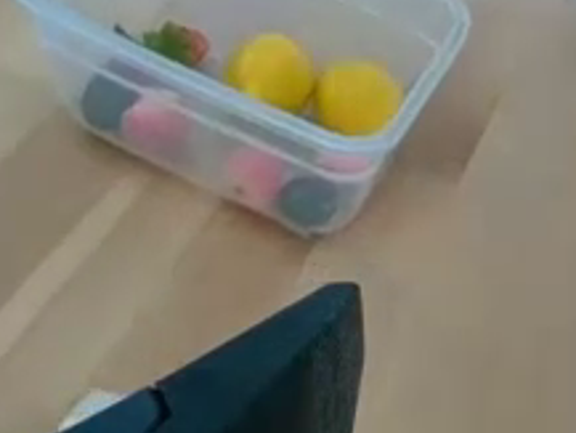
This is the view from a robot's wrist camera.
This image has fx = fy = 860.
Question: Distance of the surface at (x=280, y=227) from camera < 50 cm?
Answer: Yep.

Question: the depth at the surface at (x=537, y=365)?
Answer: Its depth is about 37.6 cm.

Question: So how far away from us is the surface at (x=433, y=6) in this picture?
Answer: Looks like 40.2 cm.

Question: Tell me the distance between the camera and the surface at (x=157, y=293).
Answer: Somewhere near 38.2 cm.

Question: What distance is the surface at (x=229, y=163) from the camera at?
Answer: That's 38.6 cm.

